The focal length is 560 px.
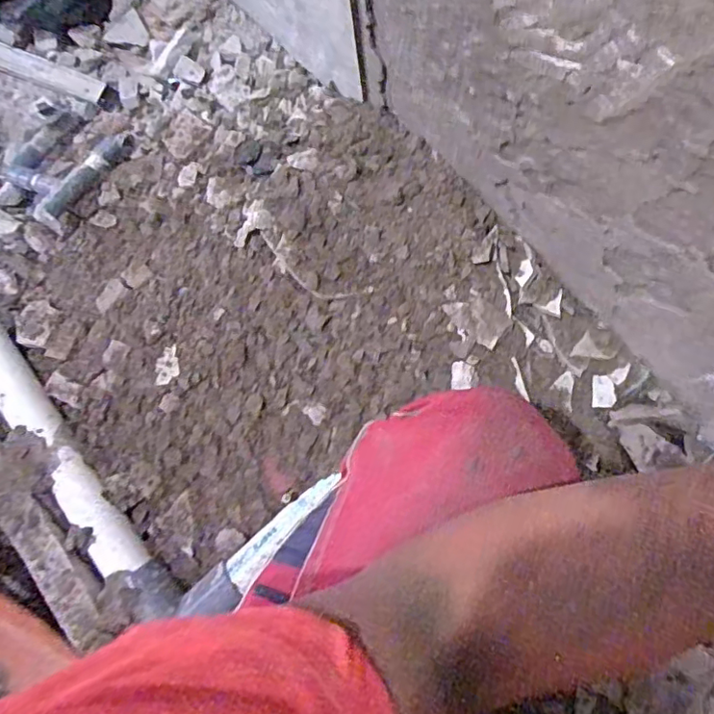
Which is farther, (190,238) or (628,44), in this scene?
(190,238)

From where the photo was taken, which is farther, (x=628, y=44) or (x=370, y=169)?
(x=370, y=169)

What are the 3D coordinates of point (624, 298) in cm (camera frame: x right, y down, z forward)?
(29.4, -6.7, 58.8)

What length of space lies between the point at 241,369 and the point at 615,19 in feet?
1.888

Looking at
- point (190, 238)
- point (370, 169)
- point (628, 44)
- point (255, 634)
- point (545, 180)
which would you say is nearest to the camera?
point (255, 634)

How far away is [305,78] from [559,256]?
47.8cm

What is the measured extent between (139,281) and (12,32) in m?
0.518

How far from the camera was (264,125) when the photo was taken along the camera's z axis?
2.600 feet

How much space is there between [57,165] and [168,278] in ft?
0.884

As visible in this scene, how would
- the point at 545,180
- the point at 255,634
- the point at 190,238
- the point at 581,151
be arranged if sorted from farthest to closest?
the point at 190,238
the point at 545,180
the point at 581,151
the point at 255,634

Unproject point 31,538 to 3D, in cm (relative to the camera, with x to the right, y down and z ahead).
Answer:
(-36.1, 18.8, 73.6)

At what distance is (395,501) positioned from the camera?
37.0 centimetres

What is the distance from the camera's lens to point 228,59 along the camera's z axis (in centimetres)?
85.6

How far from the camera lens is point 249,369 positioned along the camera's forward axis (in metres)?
0.744

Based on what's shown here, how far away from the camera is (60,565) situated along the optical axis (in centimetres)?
71.9

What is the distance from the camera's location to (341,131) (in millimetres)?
713

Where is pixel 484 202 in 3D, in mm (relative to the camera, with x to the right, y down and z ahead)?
(162, -198, 672)

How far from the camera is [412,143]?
0.689 metres

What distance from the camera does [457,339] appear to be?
0.704 meters

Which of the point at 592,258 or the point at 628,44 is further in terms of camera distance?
the point at 592,258

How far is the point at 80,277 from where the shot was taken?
2.688 ft

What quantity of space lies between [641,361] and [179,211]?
64.9 centimetres

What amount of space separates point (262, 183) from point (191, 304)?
184mm
